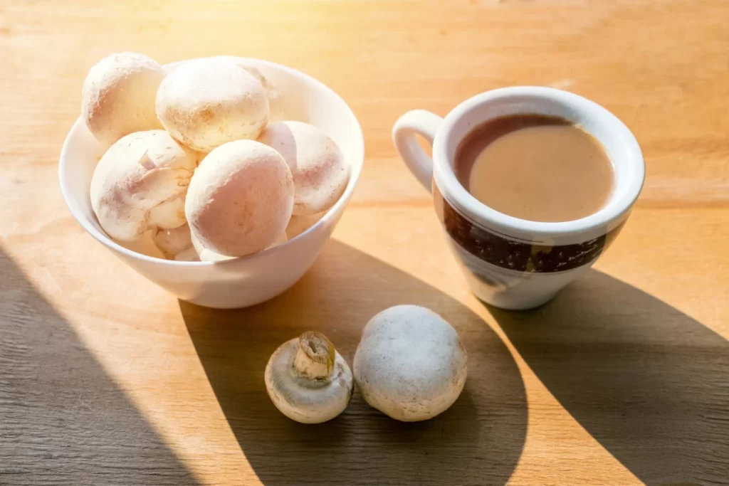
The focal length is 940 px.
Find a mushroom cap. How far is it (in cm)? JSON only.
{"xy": [240, 198], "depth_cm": 39.6}
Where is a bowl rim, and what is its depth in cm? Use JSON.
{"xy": [233, 260], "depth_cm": 40.9}
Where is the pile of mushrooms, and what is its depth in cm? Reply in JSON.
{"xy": [204, 157], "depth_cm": 43.7}
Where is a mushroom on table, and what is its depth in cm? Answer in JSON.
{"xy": [410, 363], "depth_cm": 41.6}
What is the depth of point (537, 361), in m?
0.45
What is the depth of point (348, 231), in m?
0.51
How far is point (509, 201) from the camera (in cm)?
43.3
